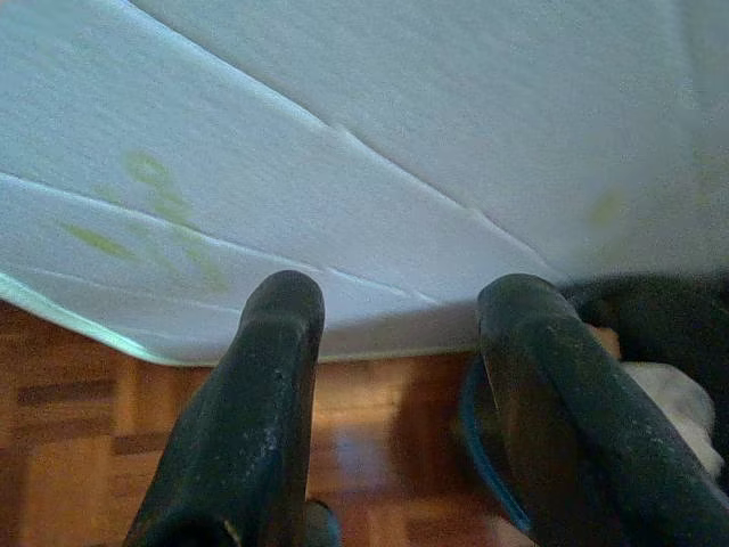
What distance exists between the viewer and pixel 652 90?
16.8 cm

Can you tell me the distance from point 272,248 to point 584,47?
20.1 cm

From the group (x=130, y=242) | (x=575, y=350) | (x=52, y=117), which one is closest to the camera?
(x=575, y=350)

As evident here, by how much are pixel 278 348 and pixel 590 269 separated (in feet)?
1.124

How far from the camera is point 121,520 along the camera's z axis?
0.605 meters

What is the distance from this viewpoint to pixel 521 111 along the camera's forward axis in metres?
0.174

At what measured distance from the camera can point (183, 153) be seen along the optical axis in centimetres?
19.3

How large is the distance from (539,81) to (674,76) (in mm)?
49

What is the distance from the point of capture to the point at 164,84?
157 millimetres

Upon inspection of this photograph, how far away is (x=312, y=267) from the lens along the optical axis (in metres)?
0.323

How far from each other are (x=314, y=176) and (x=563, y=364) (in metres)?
0.164

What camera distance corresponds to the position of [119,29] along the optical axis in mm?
136

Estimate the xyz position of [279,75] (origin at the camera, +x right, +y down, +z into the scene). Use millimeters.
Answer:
(-30, -66, 155)

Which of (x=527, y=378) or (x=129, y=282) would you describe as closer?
(x=527, y=378)

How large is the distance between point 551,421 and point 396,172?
6.30 inches

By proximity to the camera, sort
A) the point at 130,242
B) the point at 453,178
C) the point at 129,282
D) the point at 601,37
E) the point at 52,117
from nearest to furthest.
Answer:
1. the point at 601,37
2. the point at 52,117
3. the point at 453,178
4. the point at 130,242
5. the point at 129,282

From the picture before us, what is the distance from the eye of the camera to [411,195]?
0.232 metres

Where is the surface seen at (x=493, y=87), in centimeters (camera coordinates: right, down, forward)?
(4.4, -6.5, 16.2)

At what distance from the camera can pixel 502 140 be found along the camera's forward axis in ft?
0.627

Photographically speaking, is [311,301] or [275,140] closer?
[311,301]

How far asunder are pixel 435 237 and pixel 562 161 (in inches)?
3.64

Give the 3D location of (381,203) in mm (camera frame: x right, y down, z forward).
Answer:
(6, -36, 238)

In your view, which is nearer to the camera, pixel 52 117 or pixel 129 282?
pixel 52 117
